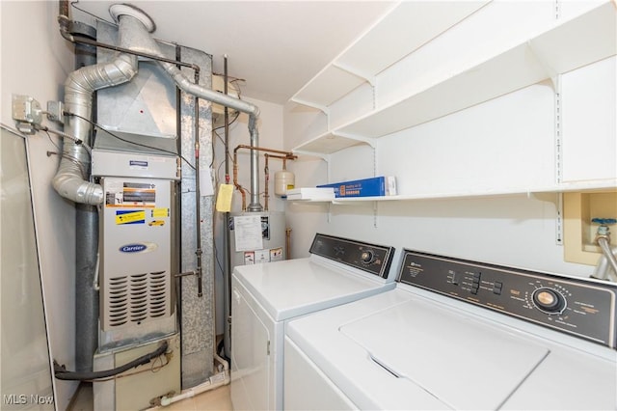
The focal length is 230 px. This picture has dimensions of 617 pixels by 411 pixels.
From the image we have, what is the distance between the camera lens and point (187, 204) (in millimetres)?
1890

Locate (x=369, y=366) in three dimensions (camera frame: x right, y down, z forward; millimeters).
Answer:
(171, 450, 644)

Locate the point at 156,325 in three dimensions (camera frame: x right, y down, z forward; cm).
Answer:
(-109, 86, 165)

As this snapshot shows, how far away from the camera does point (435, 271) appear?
108cm

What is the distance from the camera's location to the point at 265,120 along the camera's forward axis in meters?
2.78

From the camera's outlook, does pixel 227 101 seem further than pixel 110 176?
Yes

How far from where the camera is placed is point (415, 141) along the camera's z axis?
4.62 ft

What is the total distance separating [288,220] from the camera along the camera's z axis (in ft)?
9.06

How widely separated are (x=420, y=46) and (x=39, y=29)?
7.35 ft

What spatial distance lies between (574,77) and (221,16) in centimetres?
189

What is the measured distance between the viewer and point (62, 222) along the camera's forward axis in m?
1.54

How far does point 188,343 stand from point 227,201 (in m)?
1.18

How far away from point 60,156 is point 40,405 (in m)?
1.41

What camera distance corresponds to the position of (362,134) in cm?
160

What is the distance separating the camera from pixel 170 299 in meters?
1.64

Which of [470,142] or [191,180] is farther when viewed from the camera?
[191,180]

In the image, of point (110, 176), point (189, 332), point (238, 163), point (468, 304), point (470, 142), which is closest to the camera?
point (468, 304)

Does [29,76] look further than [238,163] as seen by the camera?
No

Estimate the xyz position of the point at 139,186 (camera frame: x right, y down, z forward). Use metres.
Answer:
(-1.15, -0.13, 1.56)

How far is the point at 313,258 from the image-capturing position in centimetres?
180

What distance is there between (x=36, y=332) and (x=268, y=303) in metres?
1.23

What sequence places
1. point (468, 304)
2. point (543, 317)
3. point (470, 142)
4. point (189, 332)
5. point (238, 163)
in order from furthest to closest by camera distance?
point (238, 163) → point (189, 332) → point (470, 142) → point (468, 304) → point (543, 317)

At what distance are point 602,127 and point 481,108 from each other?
1.36 ft
